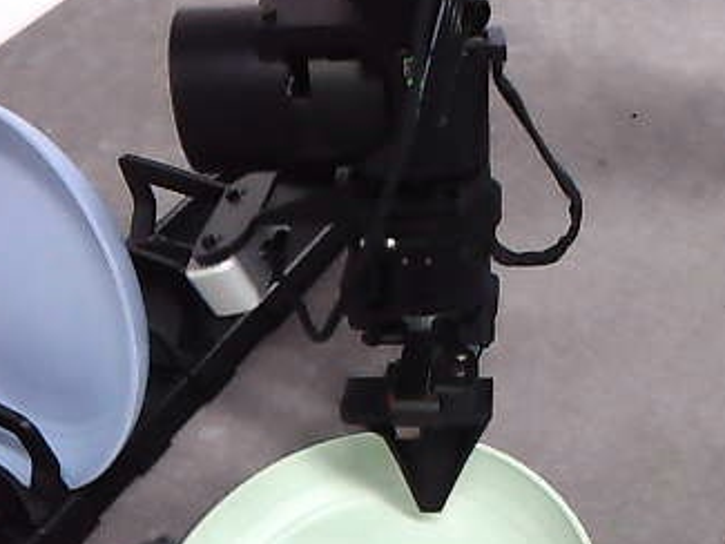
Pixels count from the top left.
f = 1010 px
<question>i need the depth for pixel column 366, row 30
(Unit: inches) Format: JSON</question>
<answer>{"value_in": 13.9}</answer>
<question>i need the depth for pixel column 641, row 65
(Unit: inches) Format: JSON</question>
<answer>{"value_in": 27.8}</answer>
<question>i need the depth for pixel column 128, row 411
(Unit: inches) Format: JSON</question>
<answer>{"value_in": 18.7}</answer>
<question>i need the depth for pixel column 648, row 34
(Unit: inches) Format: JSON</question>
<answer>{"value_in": 28.8}</answer>
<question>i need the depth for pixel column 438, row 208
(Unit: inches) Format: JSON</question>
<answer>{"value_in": 15.3}</answer>
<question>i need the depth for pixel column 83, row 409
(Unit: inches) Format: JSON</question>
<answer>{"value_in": 20.2}</answer>
